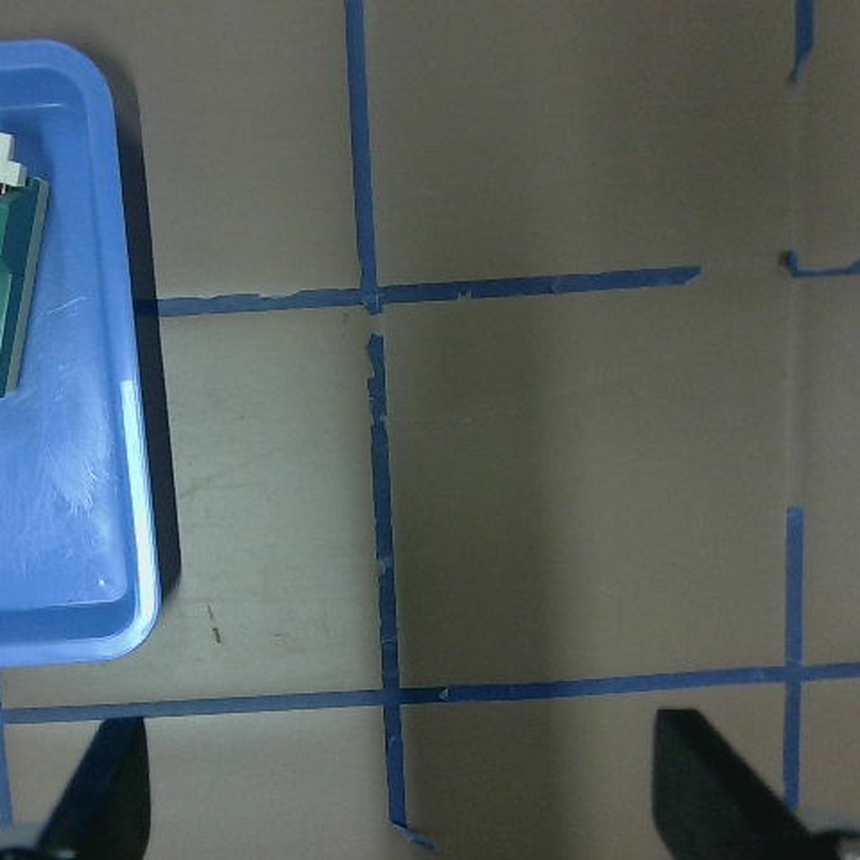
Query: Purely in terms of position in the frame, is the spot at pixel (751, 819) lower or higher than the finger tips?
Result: lower
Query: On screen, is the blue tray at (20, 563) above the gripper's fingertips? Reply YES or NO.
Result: YES
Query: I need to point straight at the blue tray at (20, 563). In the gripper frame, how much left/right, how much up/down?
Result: left 19.6 cm, down 5.6 cm
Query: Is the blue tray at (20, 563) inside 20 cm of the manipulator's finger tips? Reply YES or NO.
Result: NO
